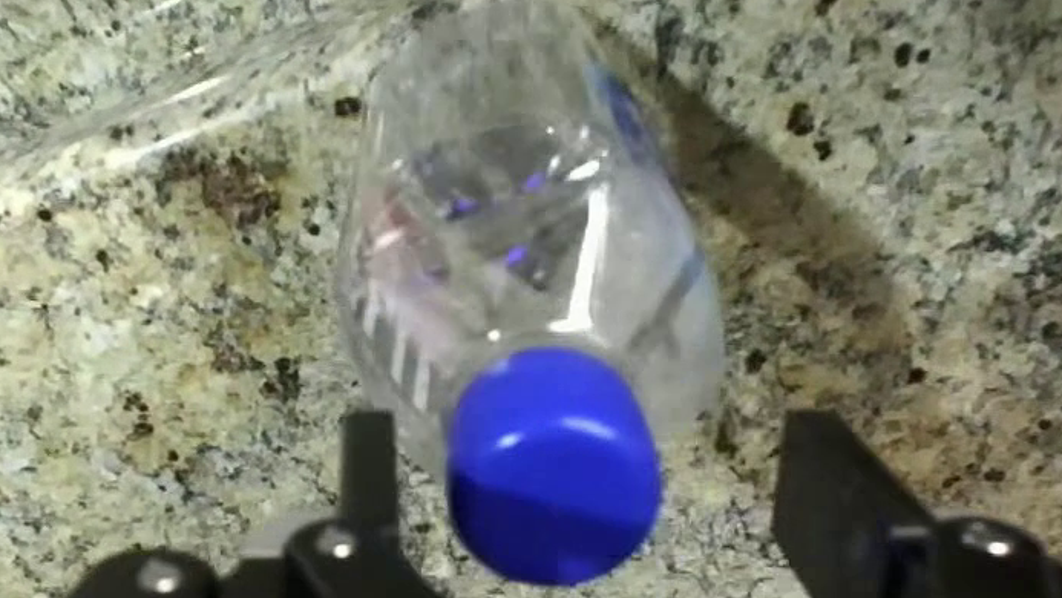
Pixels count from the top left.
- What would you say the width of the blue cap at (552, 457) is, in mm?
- 29 mm
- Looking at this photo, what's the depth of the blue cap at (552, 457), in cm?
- 15.1 cm
